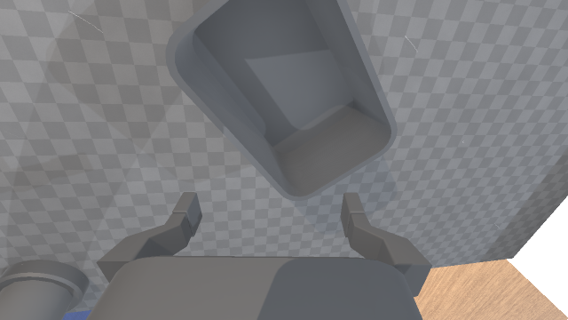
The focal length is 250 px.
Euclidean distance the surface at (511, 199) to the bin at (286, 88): 41.6cm
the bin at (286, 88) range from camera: 23.5cm
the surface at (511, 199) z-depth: 39.6cm
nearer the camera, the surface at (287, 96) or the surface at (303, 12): the surface at (303, 12)
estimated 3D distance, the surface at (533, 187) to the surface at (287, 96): 42.7cm
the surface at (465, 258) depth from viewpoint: 47.1cm
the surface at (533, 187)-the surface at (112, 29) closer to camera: the surface at (112, 29)
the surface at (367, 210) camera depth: 35.1cm
